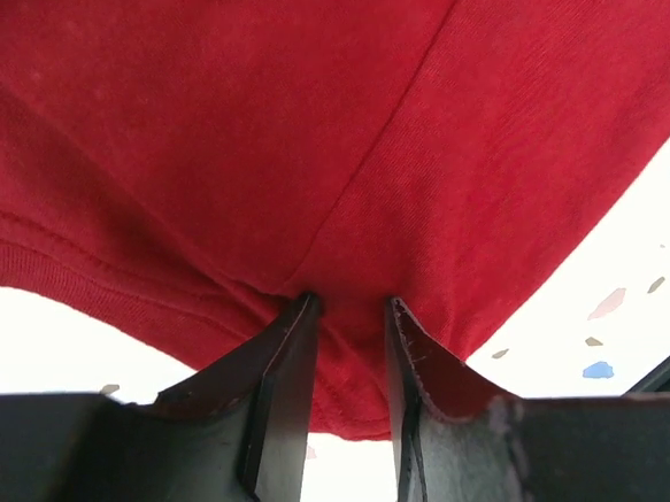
<question>Is the red cloth at [238, 129] left or right of the gripper, and by how much?
(A) right: 1.1 inches
(B) left: 1.1 inches</question>
<answer>(B)</answer>
<question>How much further along its pointing direction must the tool tip go to reach the level of the red cloth at [238, 129]?
(A) 2.7 inches
(B) 1.3 inches
(C) 0.6 inches</question>
<answer>(C)</answer>
